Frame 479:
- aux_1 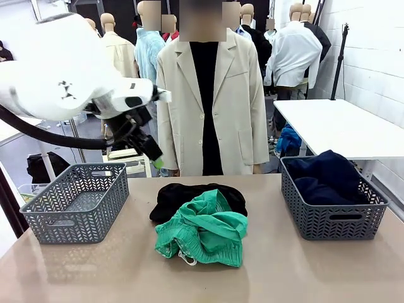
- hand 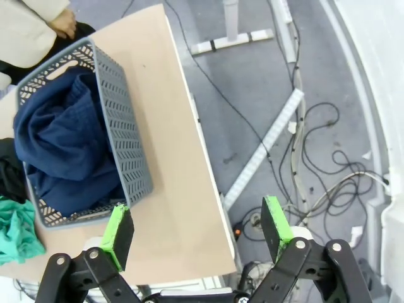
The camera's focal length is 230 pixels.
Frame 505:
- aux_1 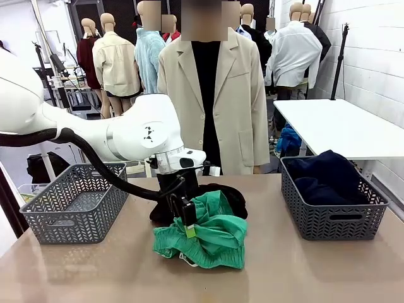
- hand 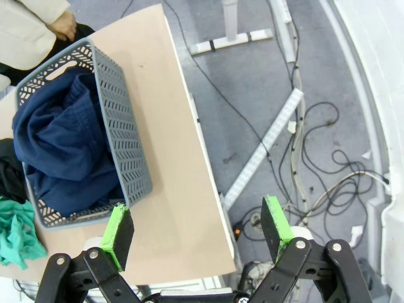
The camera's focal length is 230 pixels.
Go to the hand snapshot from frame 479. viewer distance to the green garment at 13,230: 41 centimeters
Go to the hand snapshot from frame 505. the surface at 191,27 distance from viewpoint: 128 centimeters
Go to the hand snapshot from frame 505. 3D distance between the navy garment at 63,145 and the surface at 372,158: 151 centimeters
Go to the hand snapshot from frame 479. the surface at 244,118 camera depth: 127 centimeters
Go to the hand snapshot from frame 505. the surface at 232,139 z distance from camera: 128 centimeters
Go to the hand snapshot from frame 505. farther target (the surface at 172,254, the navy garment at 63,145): the surface at 172,254
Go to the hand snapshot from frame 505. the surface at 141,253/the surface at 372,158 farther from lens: the surface at 372,158
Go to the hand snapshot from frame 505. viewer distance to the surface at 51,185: 32 centimeters
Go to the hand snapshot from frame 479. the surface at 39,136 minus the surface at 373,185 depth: -86 centimeters
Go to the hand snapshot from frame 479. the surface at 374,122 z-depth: 110 centimeters
